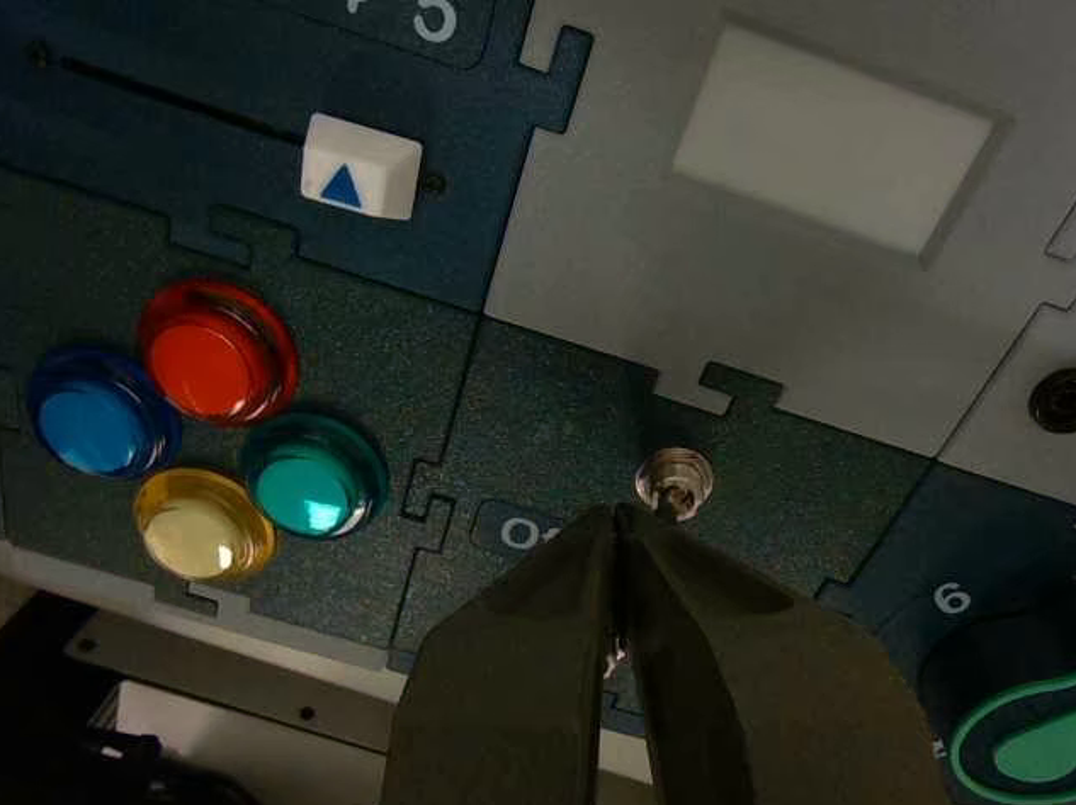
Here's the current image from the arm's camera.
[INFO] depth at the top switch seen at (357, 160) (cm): 12.5
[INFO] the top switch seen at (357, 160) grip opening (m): 0.019
